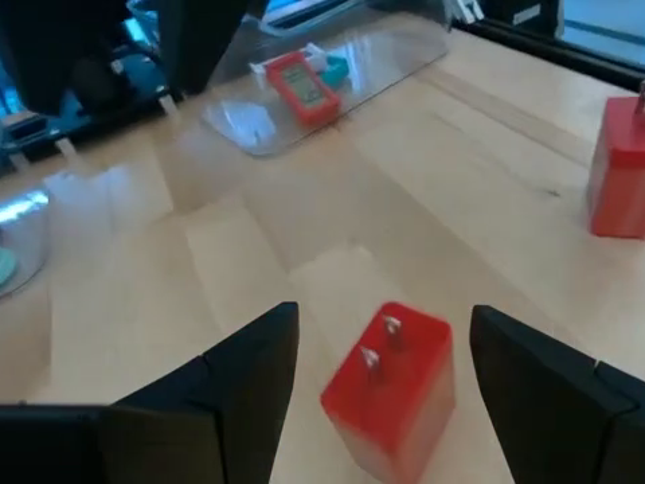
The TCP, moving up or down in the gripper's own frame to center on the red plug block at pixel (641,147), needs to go 3.2 centimeters up.
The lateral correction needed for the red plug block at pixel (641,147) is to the right.
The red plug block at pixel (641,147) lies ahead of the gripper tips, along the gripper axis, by 9.6 centimeters.
